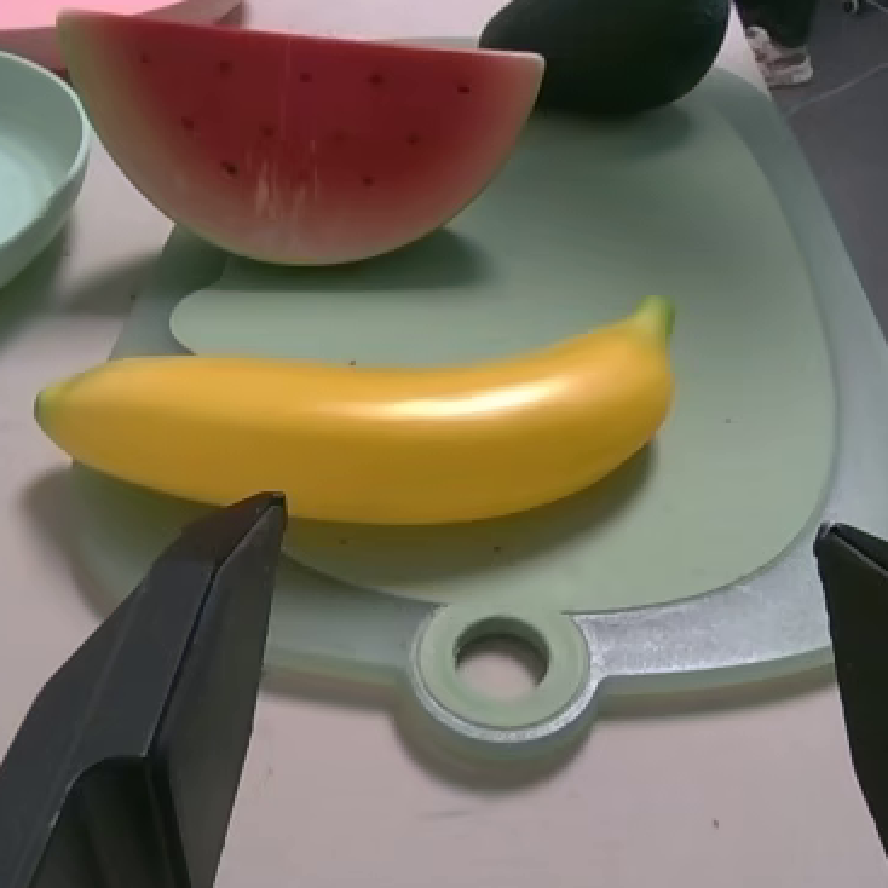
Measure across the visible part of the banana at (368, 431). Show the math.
True size ≈ 12.9 cm
Opposite edges: (86, 464), (670, 396)
Size in pixels = √((670 − 86)² + (464 − 396)²) = 588 px
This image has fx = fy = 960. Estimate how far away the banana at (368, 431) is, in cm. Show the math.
Distance = focal length × true size ÷ size in pixels = 960 × 12.9 ÷ 588 = 21.1 cm
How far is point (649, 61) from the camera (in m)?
0.33
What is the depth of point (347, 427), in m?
0.19
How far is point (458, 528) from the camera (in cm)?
21.0
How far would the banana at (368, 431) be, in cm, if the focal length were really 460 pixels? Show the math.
Distance = focal length × true size ÷ size in pixels = 460 × 12.9 ÷ 588 = 10.1 cm
